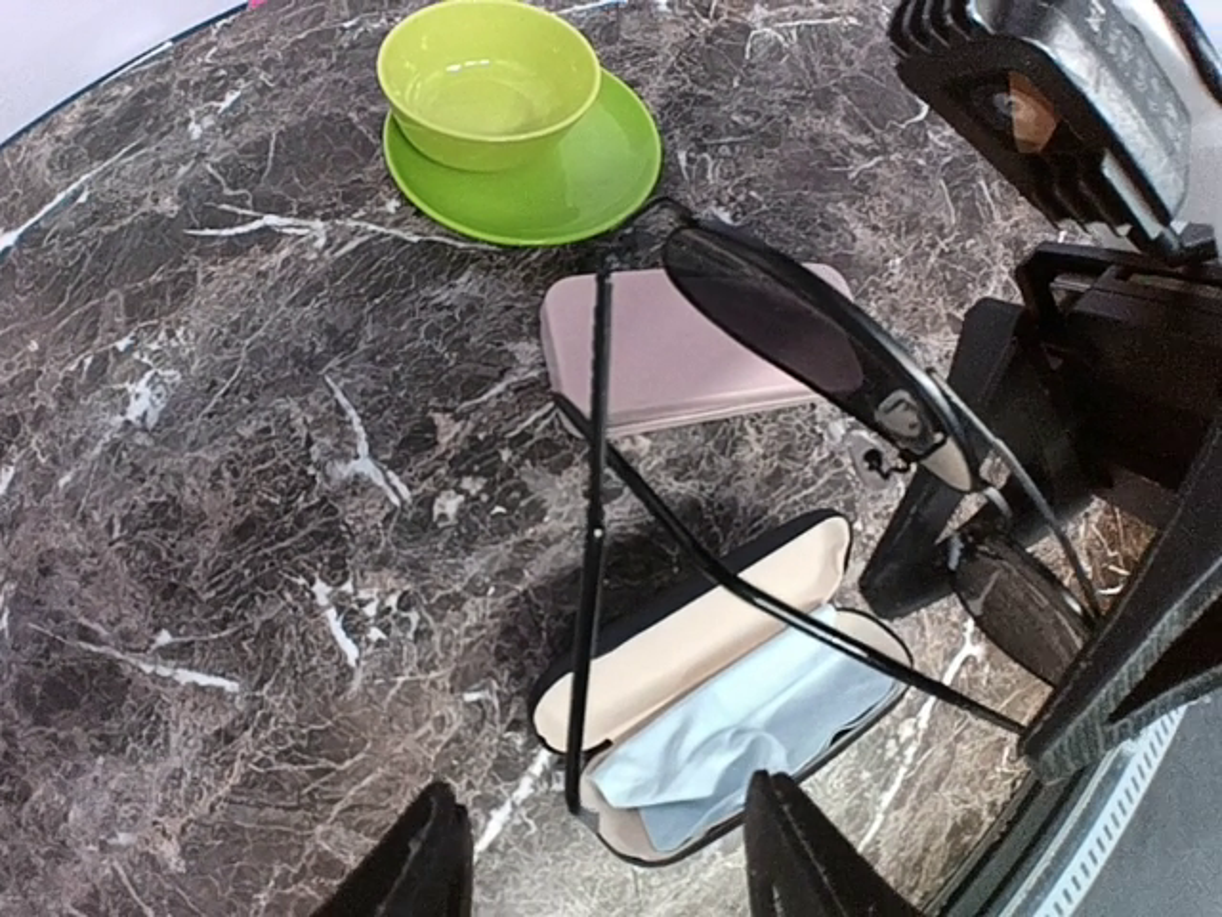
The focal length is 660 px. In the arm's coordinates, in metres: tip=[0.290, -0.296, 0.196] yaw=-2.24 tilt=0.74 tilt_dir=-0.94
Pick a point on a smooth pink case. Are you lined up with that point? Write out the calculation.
Smooth pink case: at (680, 371)
Spot straight below the gripper: (504, 711)
Gap right in the picture ≈ 0.072 m
Gap up in the picture ≈ 0.145 m
Picture right, in the arm's axes = (cos(yaw), sin(yaw)) = (cos(-2.24), sin(-2.24)) = (-0.620, -0.784)
Picture up, in the arm's axes = (-sin(yaw), cos(yaw)) = (0.784, -0.620)
Move = gap right × picture right + gap up × picture up = 0.072 × (-0.620, -0.784) + 0.145 × (0.784, -0.620) = (0.069, -0.146) m
Target = tip + move = (0.290, -0.296) + (0.069, -0.146) = (0.359, -0.442) m
Length of the move = √(0.069² + (-0.146)²) = 0.161 m
Lined up (within 0.02 m)? 0.161 ≥ 0.02, so no
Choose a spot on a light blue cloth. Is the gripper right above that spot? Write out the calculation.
Light blue cloth: at (783, 702)
Spot straight below the gripper: (504, 711)
Gap right in the picture ≈ 0.120 m
Gap up in the picture ≈ -0.001 m
Picture right, in the arm's axes = (cos(yaw), sin(yaw)) = (cos(-2.24), sin(-2.24)) = (-0.620, -0.784)
Picture up, in the arm's axes = (-sin(yaw), cos(yaw)) = (0.784, -0.620)
Move = gap right × picture right + gap up × picture up = 0.120 × (-0.620, -0.784) + (-0.001) × (0.784, -0.620) = (-0.075, -0.093) m
Target = tip + move = (0.290, -0.296) + (-0.075, -0.093) = (0.215, -0.389) m
Length of the move = √((-0.075)² + (-0.093)²) = 0.119 m
Lined up (within 0.02 m)? 0.119 ≥ 0.02, so no
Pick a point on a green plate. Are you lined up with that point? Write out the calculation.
Green plate: at (596, 176)
Spot straight below the gripper: (504, 711)
Gap right in the picture ≈ 0.039 m
Gap up in the picture ≈ 0.267 m
Picture right, in the arm's axes = (cos(yaw), sin(yaw)) = (cos(-2.24), sin(-2.24)) = (-0.620, -0.784)
Picture up, in the arm's axes = (-sin(yaw), cos(yaw)) = (0.784, -0.620)
Move = gap right × picture right + gap up × picture up = 0.039 × (-0.620, -0.784) + 0.267 × (0.784, -0.620) = (0.185, -0.196) m
Target = tip + move = (0.290, -0.296) + (0.185, -0.196) = (0.475, -0.492) m
Length of the move = √(0.185² + (-0.196)²) = 0.270 m
Lined up (within 0.02 m)? 0.270 ≥ 0.02, so no
